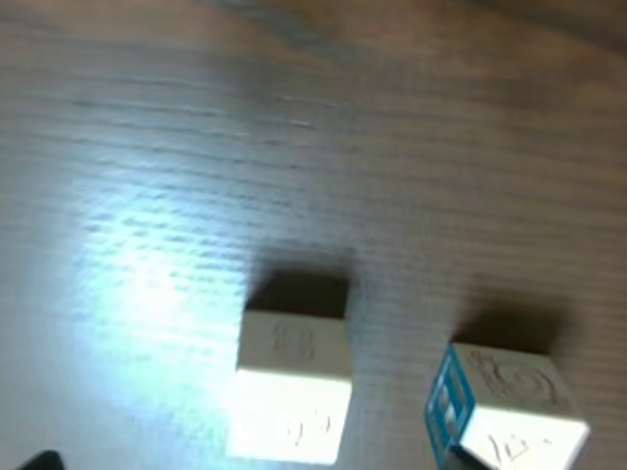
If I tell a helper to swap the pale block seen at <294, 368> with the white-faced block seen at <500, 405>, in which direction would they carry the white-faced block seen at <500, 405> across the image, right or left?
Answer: left
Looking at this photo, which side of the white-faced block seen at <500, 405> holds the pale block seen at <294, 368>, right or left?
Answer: left
